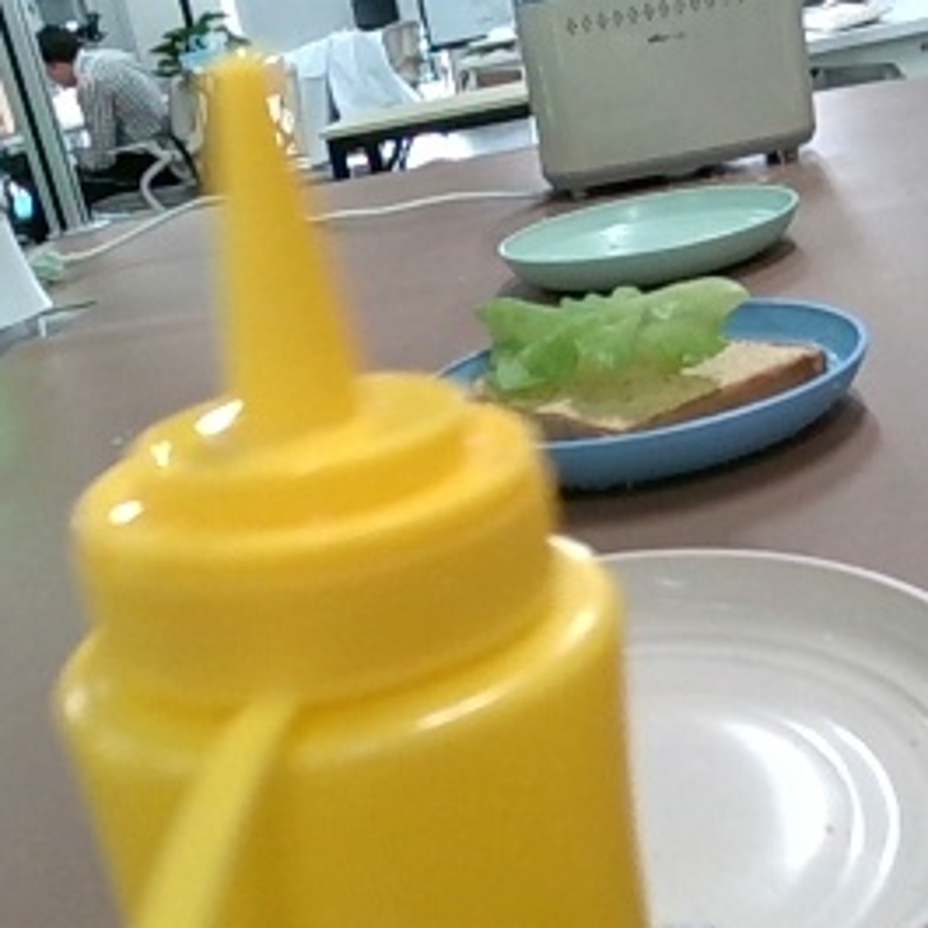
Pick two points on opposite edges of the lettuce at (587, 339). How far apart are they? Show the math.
Real size ~ 10.4 cm
Edges: (492, 349), (722, 326)
Apparent size = sqrt((722 - 492)**2 + (349 - 326)**2) = 231 px
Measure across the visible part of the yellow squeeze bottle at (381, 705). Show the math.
Real size ~ 4.0 cm
Edges: (66, 739), (620, 680)
Apparent size = sqrt((620 - 66)**2 + (739 - 680)**2) = 557 px
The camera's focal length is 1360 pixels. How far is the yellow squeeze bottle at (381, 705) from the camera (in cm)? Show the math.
Depth = focal length * real size / apparent size = 1360 * 4.0 / 557 = 9.8 cm
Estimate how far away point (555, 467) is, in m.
0.502
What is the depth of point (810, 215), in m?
0.950
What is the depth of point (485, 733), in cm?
9.1
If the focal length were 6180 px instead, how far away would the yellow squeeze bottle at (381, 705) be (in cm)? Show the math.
Depth = focal length * real size / apparent size = 6180 * 4.0 / 557 = 44.4 cm
